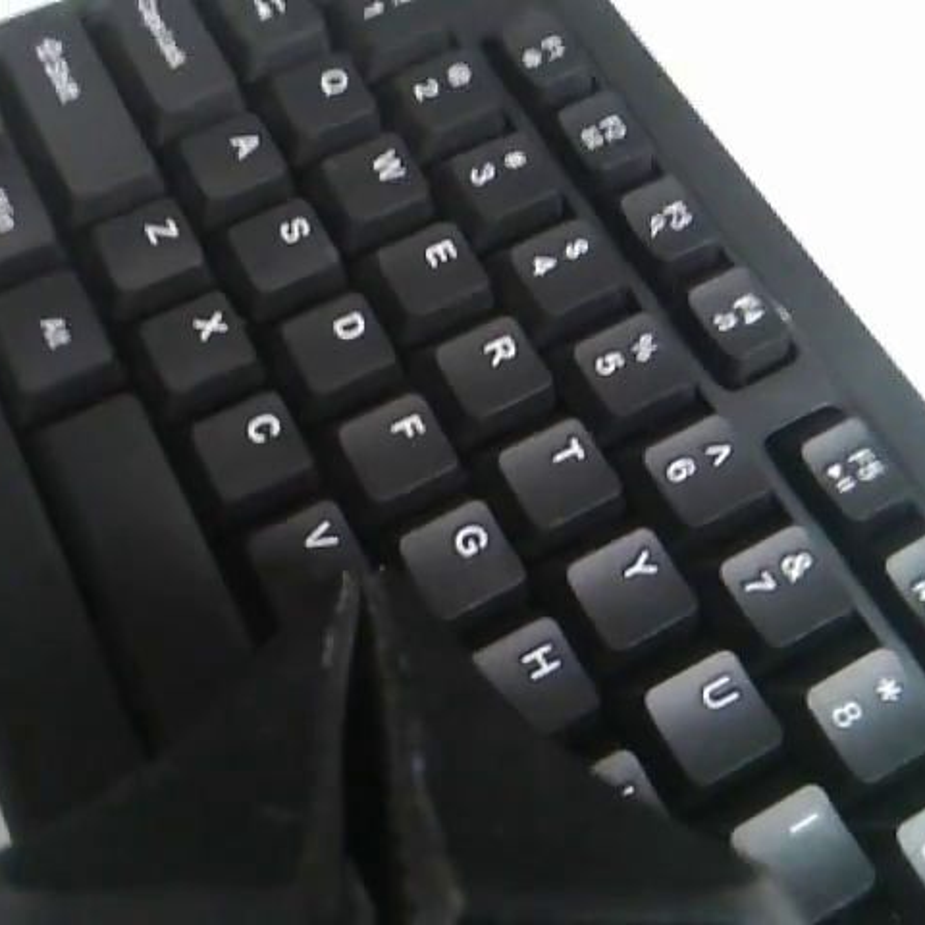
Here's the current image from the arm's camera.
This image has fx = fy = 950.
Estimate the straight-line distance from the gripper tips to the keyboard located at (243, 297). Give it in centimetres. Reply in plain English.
That's about 6.4 cm.
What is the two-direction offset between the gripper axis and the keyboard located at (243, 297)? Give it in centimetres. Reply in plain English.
Go 1.7 cm to the left and 4.0 cm up.
